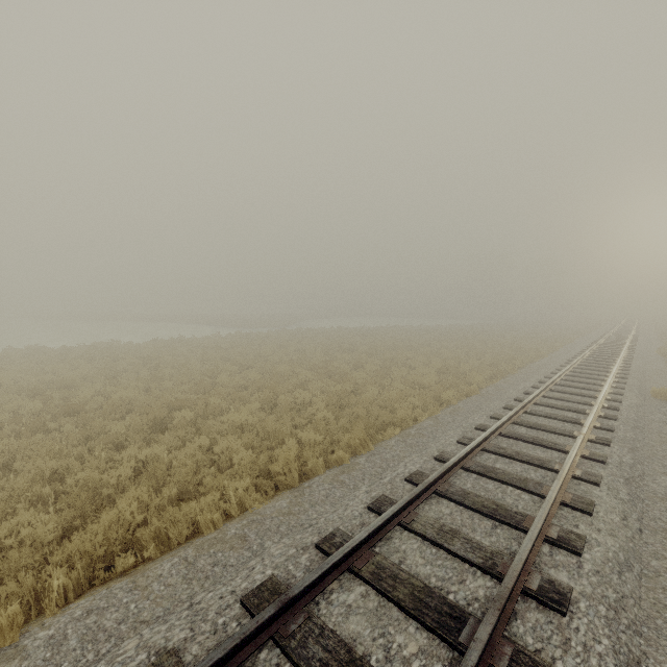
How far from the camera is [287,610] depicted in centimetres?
328

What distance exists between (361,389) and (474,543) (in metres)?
8.61

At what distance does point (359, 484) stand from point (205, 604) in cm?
310

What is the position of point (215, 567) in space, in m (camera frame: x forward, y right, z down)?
(4.11, -1.46, 2.88)

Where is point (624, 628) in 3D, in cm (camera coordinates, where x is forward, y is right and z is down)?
(333, 291, 295)

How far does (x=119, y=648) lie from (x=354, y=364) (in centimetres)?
1452

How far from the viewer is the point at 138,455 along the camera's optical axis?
7.10m

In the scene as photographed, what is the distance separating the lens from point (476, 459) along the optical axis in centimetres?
666

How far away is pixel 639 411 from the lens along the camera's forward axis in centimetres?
991

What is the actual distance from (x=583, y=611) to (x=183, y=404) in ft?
32.2

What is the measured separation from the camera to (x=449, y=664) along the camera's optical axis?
2904 millimetres

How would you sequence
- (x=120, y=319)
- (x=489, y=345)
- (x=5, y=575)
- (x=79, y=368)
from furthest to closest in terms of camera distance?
(x=120, y=319) → (x=489, y=345) → (x=79, y=368) → (x=5, y=575)

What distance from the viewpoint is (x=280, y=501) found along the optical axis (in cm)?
546

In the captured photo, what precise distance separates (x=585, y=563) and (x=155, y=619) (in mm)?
4917

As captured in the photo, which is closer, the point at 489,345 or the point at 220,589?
the point at 220,589

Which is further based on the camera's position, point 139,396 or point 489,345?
point 489,345

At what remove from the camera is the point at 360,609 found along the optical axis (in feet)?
11.2

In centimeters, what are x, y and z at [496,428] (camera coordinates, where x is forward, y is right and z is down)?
(771, 377, 220)

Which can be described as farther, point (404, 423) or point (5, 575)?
point (404, 423)

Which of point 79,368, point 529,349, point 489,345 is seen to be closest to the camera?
point 79,368

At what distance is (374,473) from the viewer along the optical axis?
635cm
